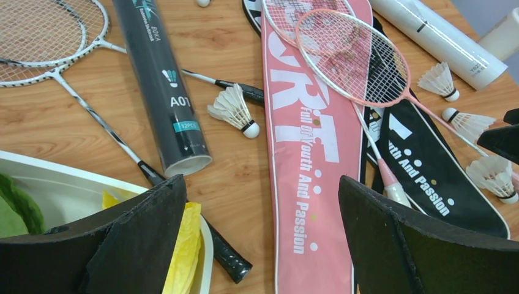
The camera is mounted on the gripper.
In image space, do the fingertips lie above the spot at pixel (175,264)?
yes
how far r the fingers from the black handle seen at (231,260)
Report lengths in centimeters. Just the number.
21.8
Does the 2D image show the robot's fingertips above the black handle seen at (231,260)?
yes
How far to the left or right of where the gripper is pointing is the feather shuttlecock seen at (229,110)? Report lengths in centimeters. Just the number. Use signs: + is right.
-5.1
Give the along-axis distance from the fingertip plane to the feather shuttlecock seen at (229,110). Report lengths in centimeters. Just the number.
21.5
